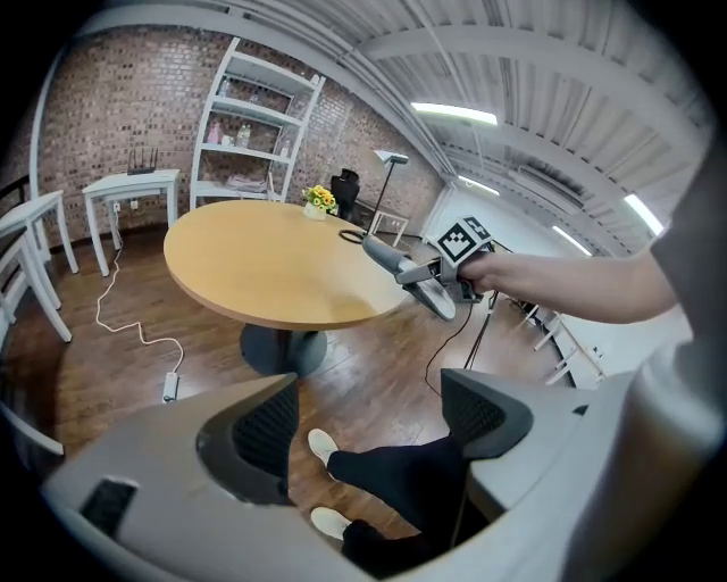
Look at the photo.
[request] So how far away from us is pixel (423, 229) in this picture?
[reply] 6.40m.
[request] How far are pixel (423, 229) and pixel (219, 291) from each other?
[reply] 7.02m.
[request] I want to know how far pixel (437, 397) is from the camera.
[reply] 1.13m.
